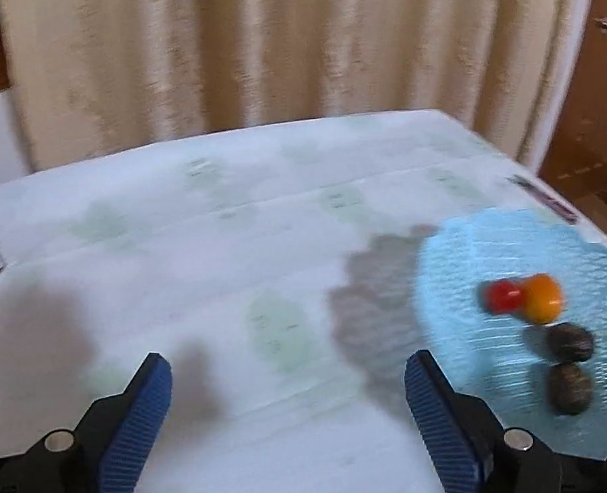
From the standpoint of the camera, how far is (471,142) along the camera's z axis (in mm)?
527

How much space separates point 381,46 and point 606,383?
73.6 centimetres

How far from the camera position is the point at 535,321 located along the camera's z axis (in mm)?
279

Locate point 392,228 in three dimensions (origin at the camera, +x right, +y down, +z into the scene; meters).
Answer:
(0.082, -0.017, 0.370)

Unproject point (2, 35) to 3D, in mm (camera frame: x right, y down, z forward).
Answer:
(-464, -332, 448)

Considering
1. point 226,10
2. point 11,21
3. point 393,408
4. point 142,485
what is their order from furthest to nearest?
1. point 226,10
2. point 11,21
3. point 393,408
4. point 142,485

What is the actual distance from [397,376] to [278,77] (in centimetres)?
60.2

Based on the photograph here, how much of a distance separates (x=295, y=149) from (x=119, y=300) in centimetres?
26.2

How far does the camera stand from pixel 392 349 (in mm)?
270

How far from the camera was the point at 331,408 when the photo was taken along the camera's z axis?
0.235 meters

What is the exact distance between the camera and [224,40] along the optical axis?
0.567 meters

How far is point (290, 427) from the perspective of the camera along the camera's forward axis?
224 mm

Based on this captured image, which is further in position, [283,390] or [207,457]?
[283,390]

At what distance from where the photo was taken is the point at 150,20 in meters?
0.451

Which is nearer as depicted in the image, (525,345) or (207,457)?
(207,457)

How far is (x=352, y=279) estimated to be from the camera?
1.045 feet

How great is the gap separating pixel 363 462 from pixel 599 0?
5.491 ft

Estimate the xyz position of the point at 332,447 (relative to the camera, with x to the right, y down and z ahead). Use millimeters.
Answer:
(18, 116, 216)

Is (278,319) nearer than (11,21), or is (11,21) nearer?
(278,319)

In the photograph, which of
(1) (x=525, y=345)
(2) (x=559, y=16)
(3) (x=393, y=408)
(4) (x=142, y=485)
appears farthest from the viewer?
(2) (x=559, y=16)

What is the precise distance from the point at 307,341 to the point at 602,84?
6.077 feet

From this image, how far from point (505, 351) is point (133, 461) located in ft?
0.877

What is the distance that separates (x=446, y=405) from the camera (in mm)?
85
